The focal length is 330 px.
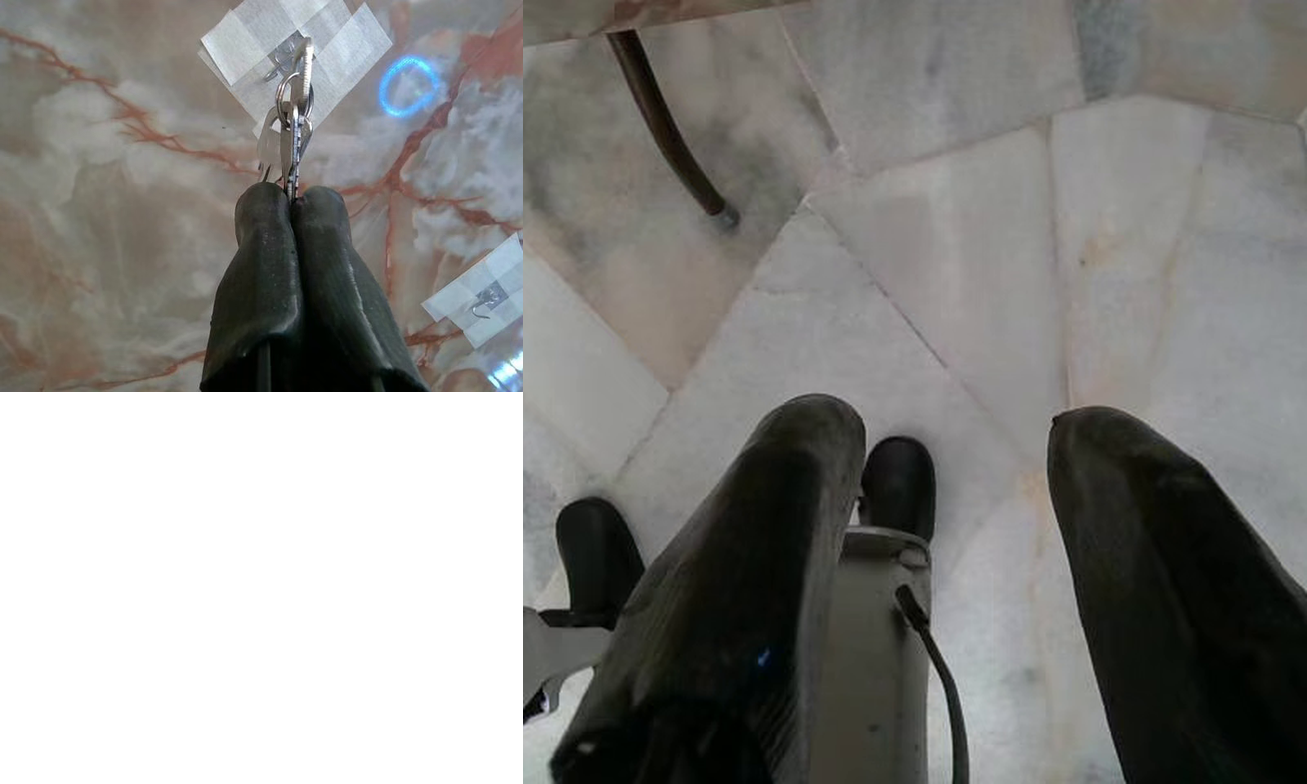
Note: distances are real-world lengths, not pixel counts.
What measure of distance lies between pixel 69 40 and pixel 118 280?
0.596 ft

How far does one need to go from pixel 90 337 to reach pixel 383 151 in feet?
0.98

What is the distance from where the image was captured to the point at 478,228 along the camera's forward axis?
0.29m

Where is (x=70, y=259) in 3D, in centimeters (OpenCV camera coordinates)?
(-15.4, 5.2, 26.1)

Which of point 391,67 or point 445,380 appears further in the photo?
point 445,380

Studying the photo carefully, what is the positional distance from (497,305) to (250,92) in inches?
12.89

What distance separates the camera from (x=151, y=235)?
0.852 ft

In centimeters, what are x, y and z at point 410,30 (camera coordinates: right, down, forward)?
(10.0, -11.3, 22.4)

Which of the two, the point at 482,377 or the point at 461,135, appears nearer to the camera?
the point at 461,135

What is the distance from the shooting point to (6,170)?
0.751ft

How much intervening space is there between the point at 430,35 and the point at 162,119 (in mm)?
194

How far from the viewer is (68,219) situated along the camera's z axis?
0.25 meters

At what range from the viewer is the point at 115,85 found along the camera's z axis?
216 millimetres

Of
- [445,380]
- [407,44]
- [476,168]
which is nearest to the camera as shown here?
[407,44]

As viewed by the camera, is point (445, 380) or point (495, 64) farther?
point (445, 380)

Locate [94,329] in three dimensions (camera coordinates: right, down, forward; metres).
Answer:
(-0.151, 0.120, 0.290)

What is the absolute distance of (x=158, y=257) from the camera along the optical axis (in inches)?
10.57

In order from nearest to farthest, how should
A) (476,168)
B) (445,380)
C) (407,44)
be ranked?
(407,44) → (476,168) → (445,380)

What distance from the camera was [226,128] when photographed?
0.23 metres

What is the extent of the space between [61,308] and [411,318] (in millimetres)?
324

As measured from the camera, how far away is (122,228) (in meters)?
0.26

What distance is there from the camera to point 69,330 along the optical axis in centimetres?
28.7

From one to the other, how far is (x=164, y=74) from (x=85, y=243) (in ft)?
0.48
